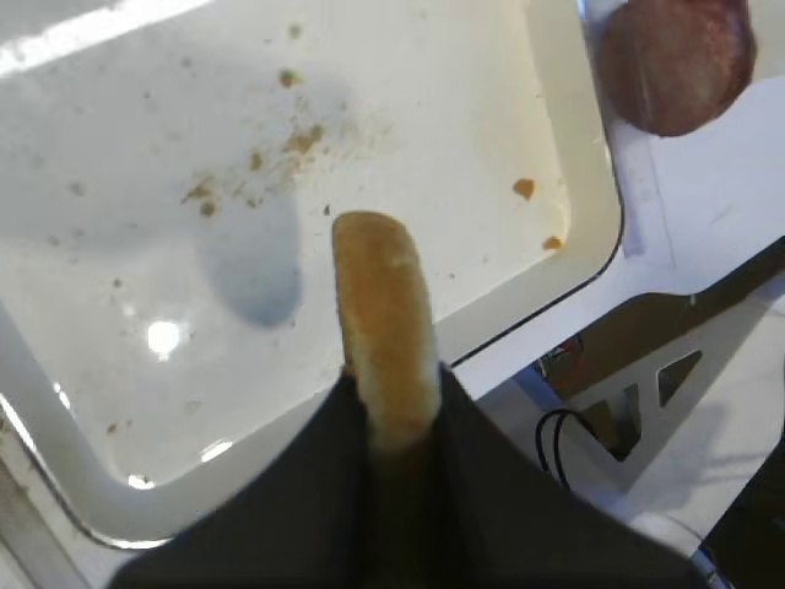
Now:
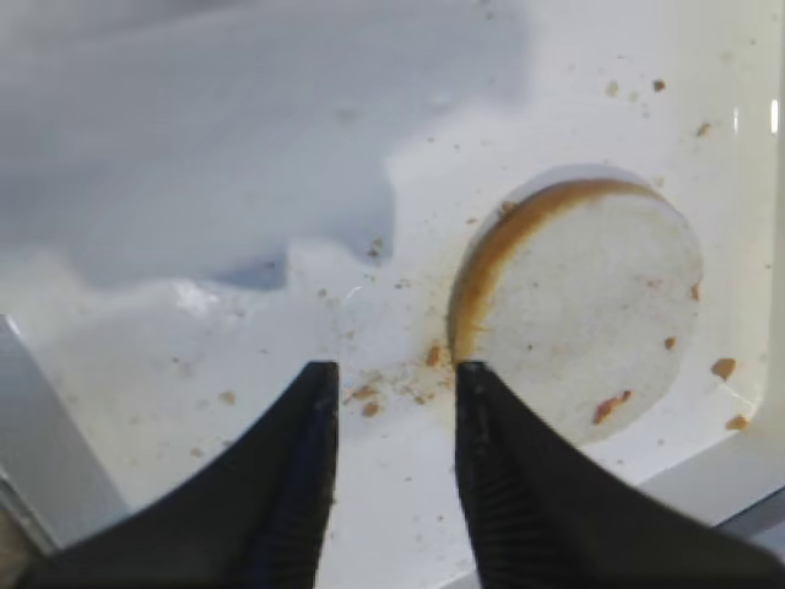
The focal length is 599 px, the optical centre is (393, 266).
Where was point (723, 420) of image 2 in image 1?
[539, 240]
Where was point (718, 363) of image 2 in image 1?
[518, 183]
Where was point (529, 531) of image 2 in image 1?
on the gripper
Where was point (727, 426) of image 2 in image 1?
[544, 246]
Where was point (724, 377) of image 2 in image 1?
[526, 197]
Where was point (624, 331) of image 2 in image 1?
[423, 146]
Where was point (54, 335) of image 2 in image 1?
out of view
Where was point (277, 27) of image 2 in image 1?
out of view
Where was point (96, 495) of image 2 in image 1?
out of view
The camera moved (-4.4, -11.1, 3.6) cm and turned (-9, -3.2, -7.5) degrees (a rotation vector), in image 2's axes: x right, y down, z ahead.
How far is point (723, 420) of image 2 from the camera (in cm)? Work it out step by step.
Same point in image 1: (539, 240)
Lens distortion: small
With the camera's turn undone = (539, 240) rotated by (9, 3.2, 7.5) degrees = (586, 166)
Shift in y = 166 - 420 = -254 px
Pixels from centre = 166 - 266 = -100 px
Depth = (focal length * move down - pixels from centre * move ahead) / shift = (599 * (-11.1) - (-100) * 3.6) / (-254) = (-6648.9 - (-360)) / (-254) = -6288.9 / (-254) = 24.8 cm
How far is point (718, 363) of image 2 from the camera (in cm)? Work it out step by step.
Same point in image 1: (518, 183)
Lens distortion: small
With the camera's turn undone = (518, 183) rotated by (9, 3.2, 7.5) degrees = (575, 103)
Shift in y = 103 - 363 = -260 px
Pixels from centre = 103 - 266 = -163 px
Depth = (focal length * move down - pixels from centre * move ahead) / shift = (599 * (-11.1) - (-163) * 3.6) / (-260) = (-6648.9 - (-586.8)) / (-260) = -6062.1 / (-260) = 23.3 cm
